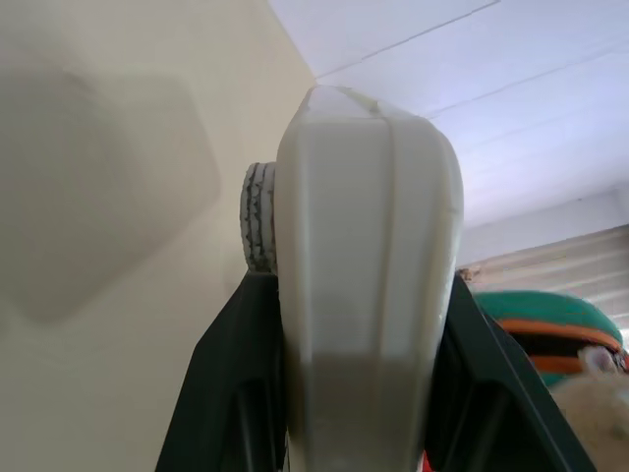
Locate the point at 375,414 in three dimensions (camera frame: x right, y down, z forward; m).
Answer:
(0.010, 0.029, 0.062)

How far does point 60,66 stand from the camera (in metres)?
0.130

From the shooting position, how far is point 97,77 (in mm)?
145

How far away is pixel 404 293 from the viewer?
0.188 feet

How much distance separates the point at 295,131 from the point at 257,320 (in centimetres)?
3.1

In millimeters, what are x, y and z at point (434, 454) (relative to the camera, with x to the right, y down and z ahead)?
(20, 36, 63)

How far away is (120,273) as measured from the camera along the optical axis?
0.134 meters

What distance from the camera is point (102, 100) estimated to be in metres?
0.144

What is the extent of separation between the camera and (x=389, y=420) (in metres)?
0.062

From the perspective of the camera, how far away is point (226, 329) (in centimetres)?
6.1

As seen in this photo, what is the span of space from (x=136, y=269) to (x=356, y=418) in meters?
0.106

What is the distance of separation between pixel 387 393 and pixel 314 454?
0.70 inches

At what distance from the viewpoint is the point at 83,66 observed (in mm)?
139

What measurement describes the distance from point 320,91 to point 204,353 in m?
0.060

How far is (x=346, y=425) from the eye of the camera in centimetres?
6.3

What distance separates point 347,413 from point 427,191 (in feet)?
0.123

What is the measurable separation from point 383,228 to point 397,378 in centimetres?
2.4

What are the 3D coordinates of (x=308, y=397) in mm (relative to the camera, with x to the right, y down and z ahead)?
(-1, 26, 62)
